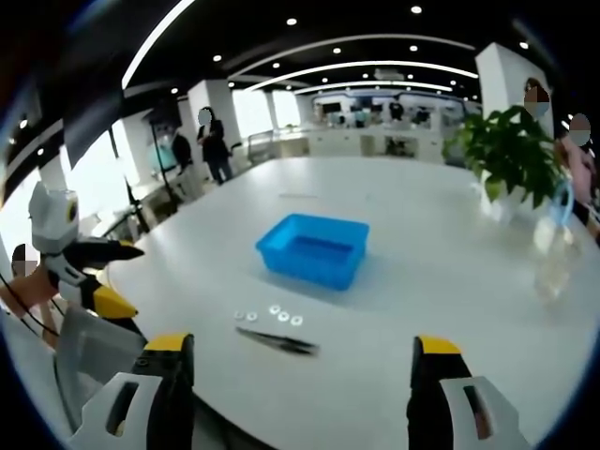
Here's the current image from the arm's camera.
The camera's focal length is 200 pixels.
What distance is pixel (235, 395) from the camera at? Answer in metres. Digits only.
0.17
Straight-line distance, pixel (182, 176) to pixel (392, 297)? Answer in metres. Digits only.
2.46
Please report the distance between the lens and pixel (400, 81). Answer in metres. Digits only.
3.21
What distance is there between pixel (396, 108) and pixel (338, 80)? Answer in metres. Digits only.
1.69
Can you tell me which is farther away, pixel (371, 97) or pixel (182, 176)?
pixel (371, 97)
